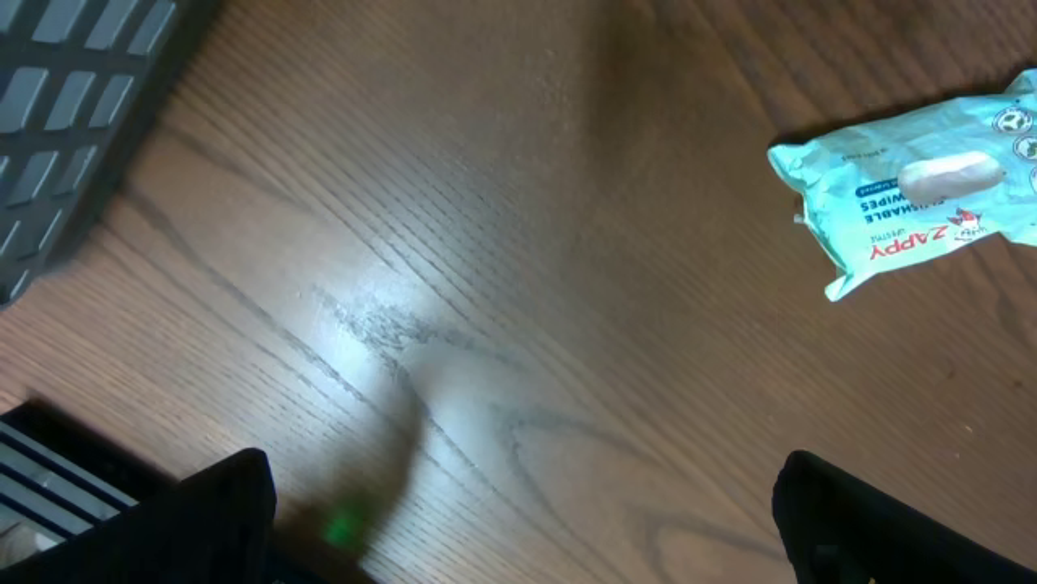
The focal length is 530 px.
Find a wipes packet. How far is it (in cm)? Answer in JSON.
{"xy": [916, 180], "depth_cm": 23.9}
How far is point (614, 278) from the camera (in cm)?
28.9
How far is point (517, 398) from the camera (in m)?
0.309
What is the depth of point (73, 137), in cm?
21.8
